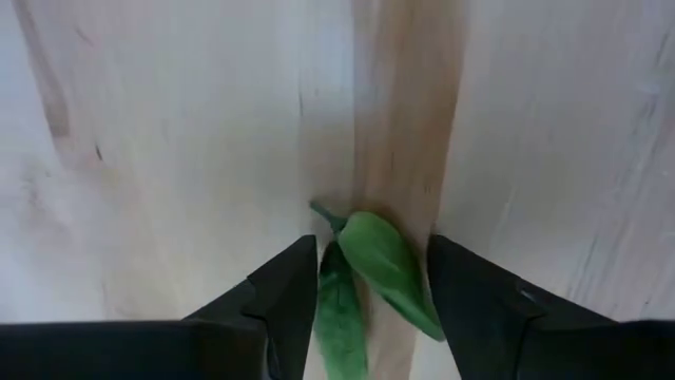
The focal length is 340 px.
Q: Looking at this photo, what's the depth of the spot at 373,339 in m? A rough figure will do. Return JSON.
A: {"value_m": 0.12}
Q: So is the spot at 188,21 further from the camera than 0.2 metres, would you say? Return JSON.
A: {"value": false}
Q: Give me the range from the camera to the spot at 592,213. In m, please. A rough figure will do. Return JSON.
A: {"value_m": 0.09}
